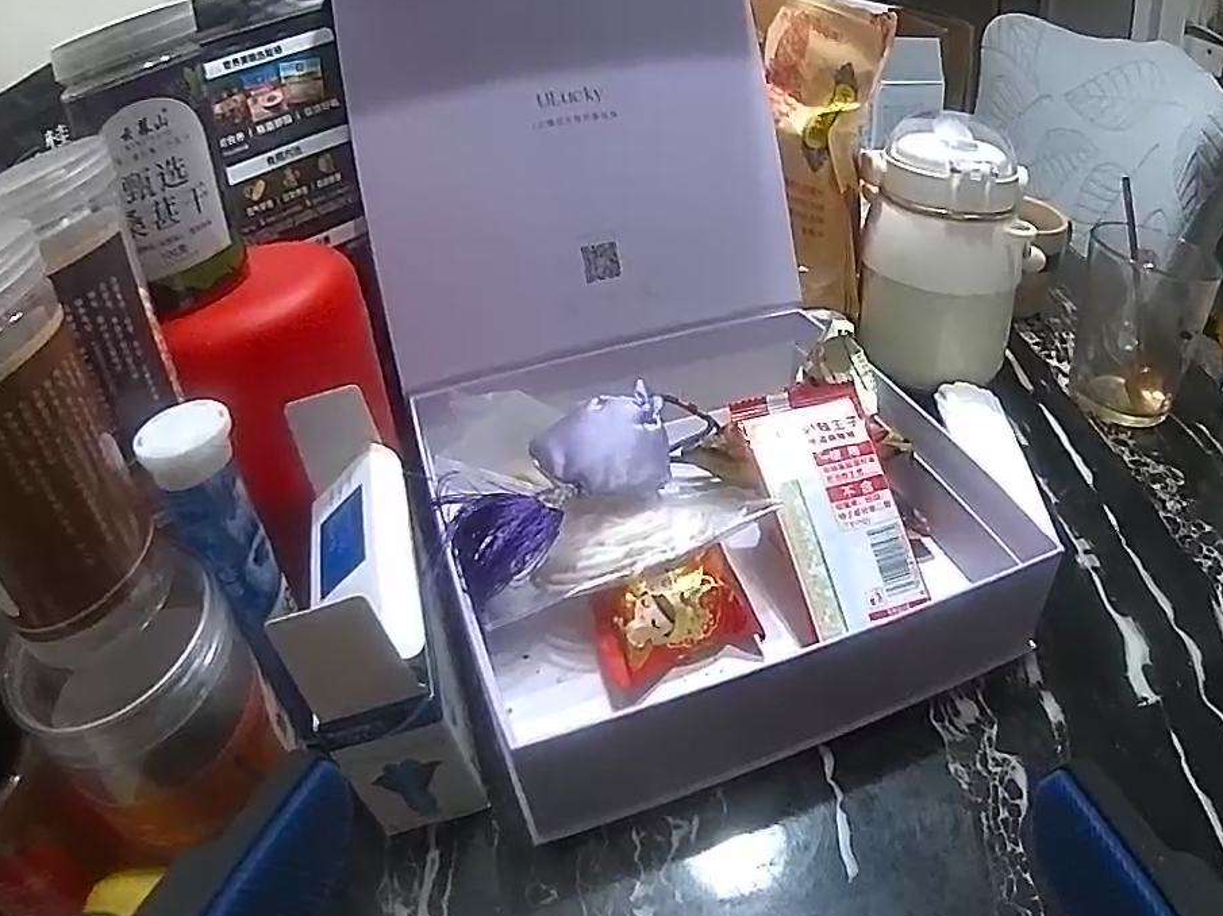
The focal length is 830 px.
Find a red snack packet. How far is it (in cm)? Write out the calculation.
Position in the image: (669, 620)
Opposite edges: (598, 654), (744, 592)
Apparent span = sqrt((744 - 598)^2 + (654 - 592)^2) = 159 px
Physical span: about 6.3 cm
Distance = focal length * physical span / apparent span = 830 * 6.3 / 159 = 32.9 cm
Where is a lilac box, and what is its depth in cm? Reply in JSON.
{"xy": [564, 138], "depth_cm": 38.5}
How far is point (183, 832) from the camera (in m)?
0.216
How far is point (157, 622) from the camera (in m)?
0.210
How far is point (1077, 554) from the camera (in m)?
0.382
